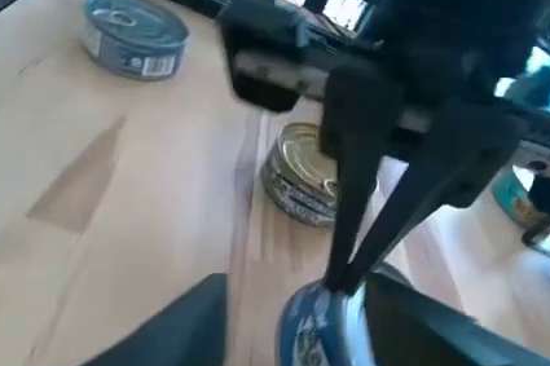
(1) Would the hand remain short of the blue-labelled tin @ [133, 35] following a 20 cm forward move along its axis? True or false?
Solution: true
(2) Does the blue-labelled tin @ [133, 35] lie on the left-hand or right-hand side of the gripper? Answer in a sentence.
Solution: The answer is left.
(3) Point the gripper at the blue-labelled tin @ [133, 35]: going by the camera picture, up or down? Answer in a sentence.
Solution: Go up to aim at the blue-labelled tin @ [133, 35].
